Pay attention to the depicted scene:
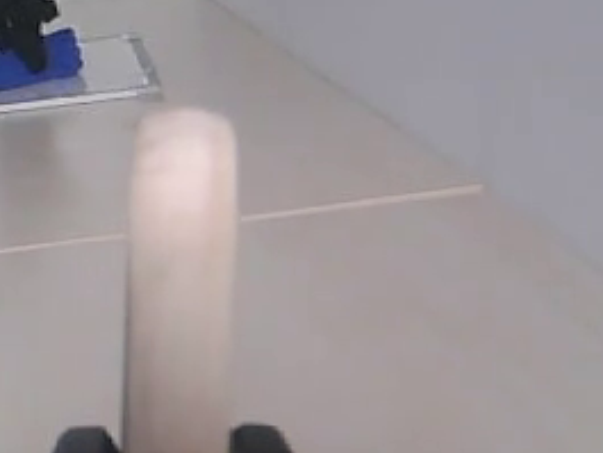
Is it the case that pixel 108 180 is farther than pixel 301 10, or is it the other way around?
pixel 301 10

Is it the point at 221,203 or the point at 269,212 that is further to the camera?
the point at 269,212

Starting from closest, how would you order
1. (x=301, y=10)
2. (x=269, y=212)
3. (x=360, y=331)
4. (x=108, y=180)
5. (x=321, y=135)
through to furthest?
(x=360, y=331), (x=269, y=212), (x=108, y=180), (x=321, y=135), (x=301, y=10)

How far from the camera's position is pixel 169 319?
0.097 meters

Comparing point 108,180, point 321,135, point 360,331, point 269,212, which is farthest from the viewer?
point 321,135

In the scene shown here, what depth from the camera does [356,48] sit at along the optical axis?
1046mm

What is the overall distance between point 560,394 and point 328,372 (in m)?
0.101

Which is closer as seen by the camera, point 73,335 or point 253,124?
point 73,335

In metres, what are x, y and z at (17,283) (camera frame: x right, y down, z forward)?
(-0.170, 0.034, 0.658)

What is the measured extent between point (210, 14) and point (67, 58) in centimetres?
42.9

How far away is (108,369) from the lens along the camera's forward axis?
1.779 feet

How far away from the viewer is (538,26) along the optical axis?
673 millimetres

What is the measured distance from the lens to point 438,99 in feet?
2.804

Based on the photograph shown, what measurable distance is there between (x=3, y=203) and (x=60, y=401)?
338 mm

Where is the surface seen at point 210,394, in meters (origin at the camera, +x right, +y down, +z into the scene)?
(-0.008, 0.015, 0.098)

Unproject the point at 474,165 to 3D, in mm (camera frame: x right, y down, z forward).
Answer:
(118, -43, 798)

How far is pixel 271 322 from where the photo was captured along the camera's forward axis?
587 mm

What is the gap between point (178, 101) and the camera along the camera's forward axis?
3.652ft

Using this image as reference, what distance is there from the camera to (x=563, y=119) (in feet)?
2.160

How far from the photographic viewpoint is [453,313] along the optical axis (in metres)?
0.588

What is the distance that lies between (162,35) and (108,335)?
1007mm

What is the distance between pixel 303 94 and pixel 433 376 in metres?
0.614

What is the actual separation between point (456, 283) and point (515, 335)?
0.230 ft
